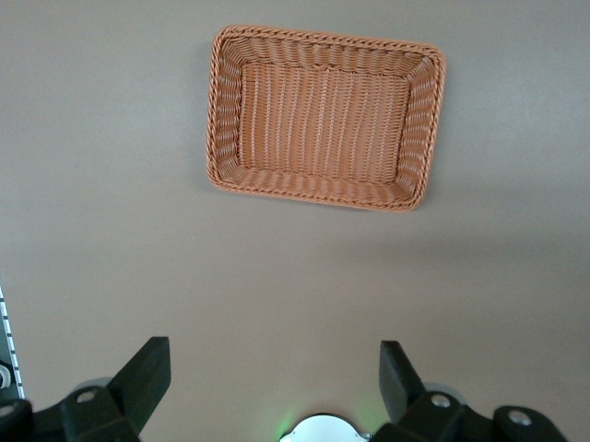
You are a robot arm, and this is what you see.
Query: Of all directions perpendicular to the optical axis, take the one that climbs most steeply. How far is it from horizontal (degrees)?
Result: 13 degrees
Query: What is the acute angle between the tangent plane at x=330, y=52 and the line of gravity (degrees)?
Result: 24 degrees
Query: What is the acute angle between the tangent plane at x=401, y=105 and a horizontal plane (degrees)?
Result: 3 degrees
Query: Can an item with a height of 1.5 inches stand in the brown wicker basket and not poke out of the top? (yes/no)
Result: Yes
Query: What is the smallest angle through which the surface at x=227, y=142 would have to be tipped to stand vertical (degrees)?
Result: 23 degrees
